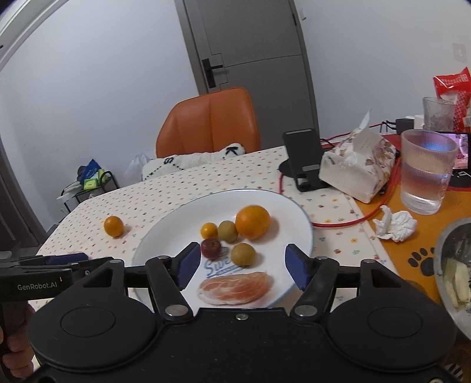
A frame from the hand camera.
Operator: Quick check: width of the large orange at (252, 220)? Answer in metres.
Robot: Around 0.041 m across.
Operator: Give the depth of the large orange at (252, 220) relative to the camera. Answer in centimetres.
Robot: Maybe 24.7 cm.
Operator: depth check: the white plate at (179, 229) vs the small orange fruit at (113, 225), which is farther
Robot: The small orange fruit is further.
